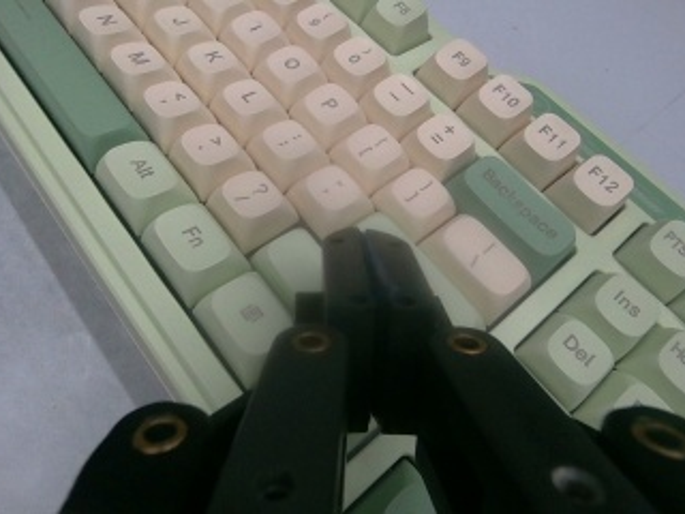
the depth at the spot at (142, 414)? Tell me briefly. The camera is 6.1 centimeters from the spot at (142, 414).
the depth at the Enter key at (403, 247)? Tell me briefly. The camera is 9.3 centimeters from the Enter key at (403, 247).
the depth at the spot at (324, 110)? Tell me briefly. The camera is 13.5 centimeters from the spot at (324, 110).
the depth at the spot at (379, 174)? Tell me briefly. The camera is 12.9 centimeters from the spot at (379, 174).
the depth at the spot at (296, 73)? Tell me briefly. The camera is 13.9 centimeters from the spot at (296, 73).
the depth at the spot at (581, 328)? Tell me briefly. The camera is 11.5 centimeters from the spot at (581, 328).
